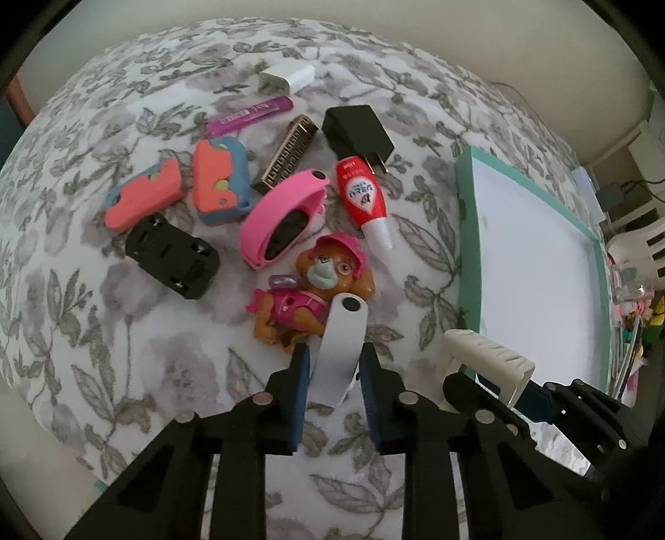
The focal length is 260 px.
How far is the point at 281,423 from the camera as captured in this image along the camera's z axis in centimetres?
7.1

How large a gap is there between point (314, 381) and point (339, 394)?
15 millimetres

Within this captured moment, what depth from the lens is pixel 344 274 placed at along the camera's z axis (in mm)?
139

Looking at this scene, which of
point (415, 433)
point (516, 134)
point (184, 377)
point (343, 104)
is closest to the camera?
point (415, 433)

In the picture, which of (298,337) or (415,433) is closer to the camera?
(415,433)

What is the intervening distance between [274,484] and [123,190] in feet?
0.79

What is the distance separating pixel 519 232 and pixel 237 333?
0.914ft

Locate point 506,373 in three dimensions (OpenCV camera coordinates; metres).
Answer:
(0.080, 0.040, 0.092)

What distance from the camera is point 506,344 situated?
0.592ft

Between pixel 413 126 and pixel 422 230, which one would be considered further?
pixel 413 126

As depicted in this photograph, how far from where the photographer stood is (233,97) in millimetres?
196

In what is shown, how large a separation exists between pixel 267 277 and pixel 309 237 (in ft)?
0.13

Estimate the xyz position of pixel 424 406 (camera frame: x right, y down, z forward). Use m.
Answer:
(0.031, 0.039, 0.073)

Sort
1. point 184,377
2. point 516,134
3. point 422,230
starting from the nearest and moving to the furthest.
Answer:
point 184,377, point 422,230, point 516,134

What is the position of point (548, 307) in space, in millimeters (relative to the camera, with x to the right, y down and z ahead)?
(233, 23, 200)

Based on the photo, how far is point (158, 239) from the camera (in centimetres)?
13.3

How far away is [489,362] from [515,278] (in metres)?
0.15

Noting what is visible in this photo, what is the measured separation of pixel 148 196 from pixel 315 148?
5.49 inches

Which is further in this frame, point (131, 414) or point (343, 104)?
point (343, 104)

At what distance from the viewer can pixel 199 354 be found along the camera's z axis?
0.14m

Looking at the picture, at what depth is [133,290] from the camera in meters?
0.14

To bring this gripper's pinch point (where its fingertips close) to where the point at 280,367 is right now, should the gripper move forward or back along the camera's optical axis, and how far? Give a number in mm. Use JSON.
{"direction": "forward", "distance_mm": 21}

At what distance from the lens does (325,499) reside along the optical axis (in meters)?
0.13

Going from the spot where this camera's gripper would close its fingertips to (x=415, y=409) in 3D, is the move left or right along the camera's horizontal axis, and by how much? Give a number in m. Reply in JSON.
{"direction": "right", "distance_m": 0.027}

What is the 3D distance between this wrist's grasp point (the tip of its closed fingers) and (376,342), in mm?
46

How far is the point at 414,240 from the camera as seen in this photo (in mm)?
189

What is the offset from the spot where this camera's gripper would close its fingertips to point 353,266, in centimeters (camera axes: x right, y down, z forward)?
(1.2, -4.6, 1.1)
